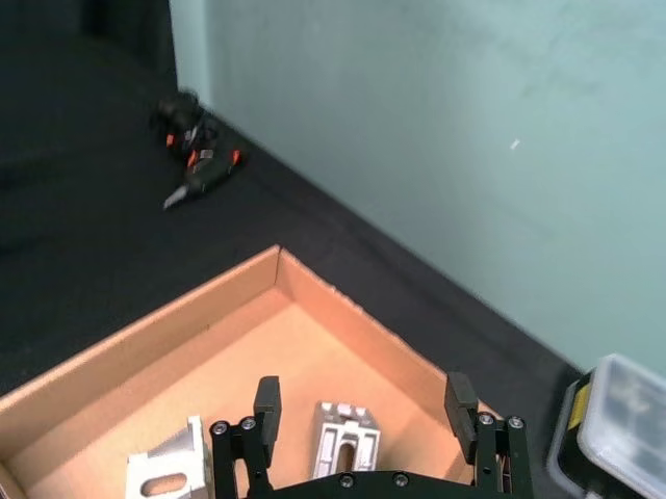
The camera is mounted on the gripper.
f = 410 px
**Question:** Any idea how far the spot at pixel (x=24, y=80) is from the spot at pixel (x=132, y=237)? Report lengths in inches. Round it. Reply in plain English.
**Answer:** The actual distance between the spot at pixel (x=24, y=80) and the spot at pixel (x=132, y=237) is close to 13 in.

**Question:** Need depth of the spot at pixel (x=441, y=110) from the camera. Report lengths in inches. Round it. Reply in plain English.
**Answer:** In this image, the depth of the spot at pixel (x=441, y=110) is roughly 24 in.

**Question:** In this picture, how far from the camera is the spot at pixel (x=132, y=237)? Report lengths in inches. Round it. Reply in plain English.
**Answer:** Seen from the camera, the spot at pixel (x=132, y=237) lies at a depth of 14 in.

**Question:** Of the two, the spot at pixel (x=386, y=44) and the spot at pixel (x=226, y=184), which is closest to the camera? Reply in plain English.
**Answer:** Looking at the spot at pixel (x=386, y=44) and the spot at pixel (x=226, y=184), what sits nearer the lens is the spot at pixel (x=226, y=184).

**Question:** When you look at this picture and think about how far things are from the camera, which would you say is nearer, the spot at pixel (x=441, y=416) or the spot at pixel (x=518, y=139)? Reply in plain English.
**Answer:** Between the spot at pixel (x=518, y=139) and the spot at pixel (x=441, y=416), the nearer to the camera turns out to be the spot at pixel (x=441, y=416).

